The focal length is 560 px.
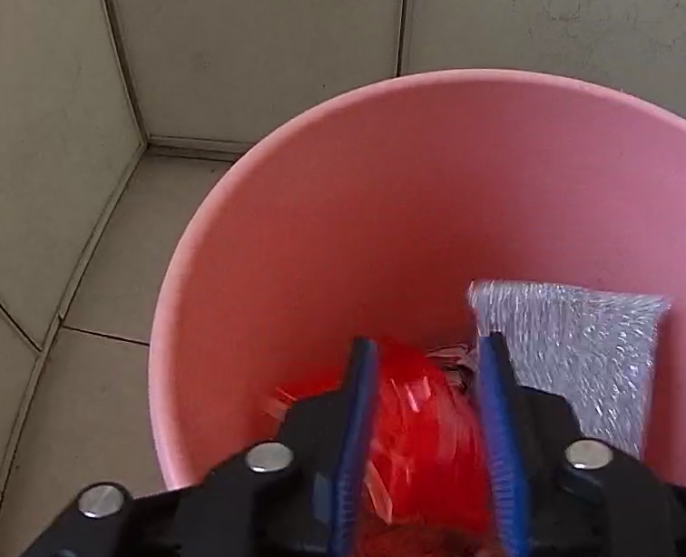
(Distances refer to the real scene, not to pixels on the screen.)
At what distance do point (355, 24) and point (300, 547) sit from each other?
24.55 inches

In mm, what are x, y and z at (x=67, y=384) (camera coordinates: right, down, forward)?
(-340, 135, 620)

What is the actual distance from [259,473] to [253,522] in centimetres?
1.0

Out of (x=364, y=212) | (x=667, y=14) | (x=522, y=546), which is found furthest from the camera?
(x=667, y=14)

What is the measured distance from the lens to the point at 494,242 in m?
0.260

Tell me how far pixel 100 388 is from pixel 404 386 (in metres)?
0.554

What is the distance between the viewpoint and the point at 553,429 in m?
0.086

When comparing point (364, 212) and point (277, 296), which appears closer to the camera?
point (277, 296)

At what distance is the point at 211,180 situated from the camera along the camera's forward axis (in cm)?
80.1

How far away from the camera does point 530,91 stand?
0.201 meters

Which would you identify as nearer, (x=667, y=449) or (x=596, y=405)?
(x=596, y=405)

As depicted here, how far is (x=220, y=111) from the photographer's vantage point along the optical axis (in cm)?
74.1

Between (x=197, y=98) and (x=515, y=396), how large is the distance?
2.386ft

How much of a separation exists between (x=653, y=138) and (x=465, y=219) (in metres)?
0.092

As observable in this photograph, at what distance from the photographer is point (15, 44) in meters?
0.467

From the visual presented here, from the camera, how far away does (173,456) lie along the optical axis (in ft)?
0.382

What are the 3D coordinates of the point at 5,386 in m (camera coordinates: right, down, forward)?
(-0.379, 0.129, 0.536)

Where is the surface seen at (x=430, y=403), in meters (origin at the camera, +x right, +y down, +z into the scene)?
(0.027, 0.040, 0.172)

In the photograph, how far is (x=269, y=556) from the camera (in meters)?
0.070

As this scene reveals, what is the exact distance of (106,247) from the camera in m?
0.733

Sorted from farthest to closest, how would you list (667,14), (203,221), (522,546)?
(667,14), (203,221), (522,546)

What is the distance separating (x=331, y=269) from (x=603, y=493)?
168mm

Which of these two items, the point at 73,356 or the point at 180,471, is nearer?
the point at 180,471
